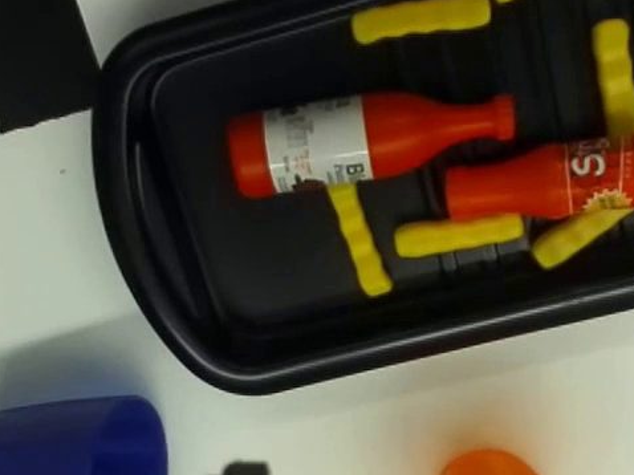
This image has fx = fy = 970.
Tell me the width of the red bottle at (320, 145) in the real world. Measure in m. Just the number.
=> 0.032
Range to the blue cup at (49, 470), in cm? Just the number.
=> 39.0
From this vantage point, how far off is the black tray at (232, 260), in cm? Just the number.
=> 41.5
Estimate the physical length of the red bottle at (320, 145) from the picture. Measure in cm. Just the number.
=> 11.1
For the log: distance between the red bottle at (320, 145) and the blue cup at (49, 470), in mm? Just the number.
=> 168
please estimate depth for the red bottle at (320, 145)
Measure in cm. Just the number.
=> 37.5
